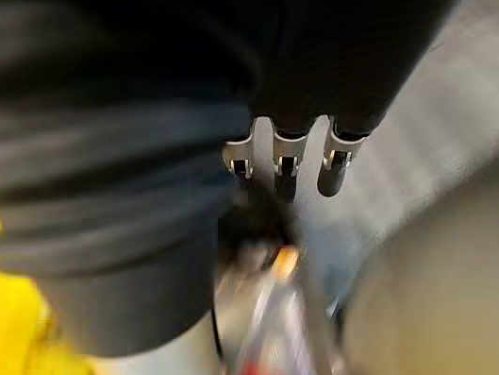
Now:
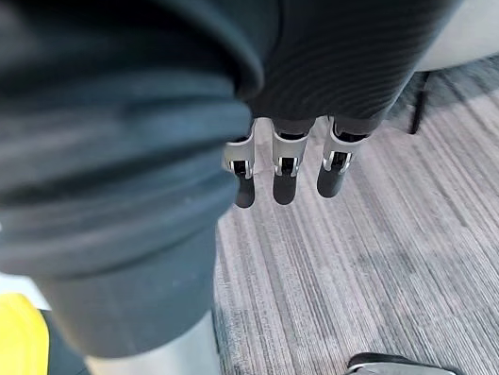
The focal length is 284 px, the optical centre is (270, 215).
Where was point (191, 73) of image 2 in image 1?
on the gripper
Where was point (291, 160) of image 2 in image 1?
on the gripper
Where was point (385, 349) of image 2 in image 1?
out of view
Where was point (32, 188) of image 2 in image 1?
on the gripper
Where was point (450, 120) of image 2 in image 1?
out of view
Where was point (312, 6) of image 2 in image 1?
on the gripper
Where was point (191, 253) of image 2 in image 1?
on the gripper
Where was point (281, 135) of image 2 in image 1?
on the gripper
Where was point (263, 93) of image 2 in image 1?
on the gripper
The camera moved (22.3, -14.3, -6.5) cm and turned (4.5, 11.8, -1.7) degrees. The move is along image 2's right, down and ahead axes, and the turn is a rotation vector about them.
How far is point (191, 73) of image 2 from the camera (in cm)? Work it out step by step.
In image 1: it moves with the camera, so can't triangulate
Estimated depth ≈ 5.2 cm
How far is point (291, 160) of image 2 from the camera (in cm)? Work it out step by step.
In image 1: it moves with the camera, so can't triangulate
Estimated depth ≈ 14.6 cm
